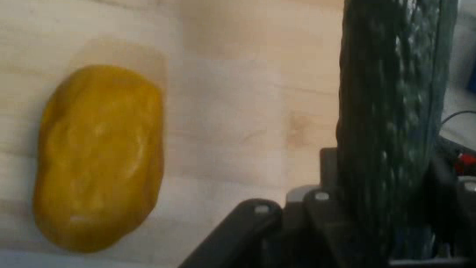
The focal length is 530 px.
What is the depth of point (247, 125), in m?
0.320
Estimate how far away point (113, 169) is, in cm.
25.7
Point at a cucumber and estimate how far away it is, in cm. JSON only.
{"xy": [400, 53], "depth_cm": 13.9}
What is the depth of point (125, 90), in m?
0.269
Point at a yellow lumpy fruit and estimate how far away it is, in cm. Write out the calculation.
Pixel: (101, 158)
Edges: (91, 252), (109, 65)
Size in the image = √((109 − 91)² + (252 − 65)²) = 188 px
Real size ≈ 9.4 cm
Distance from the camera = focal length × real size ÷ size in the image = 530 × 9.4 ÷ 188 = 26.5 cm
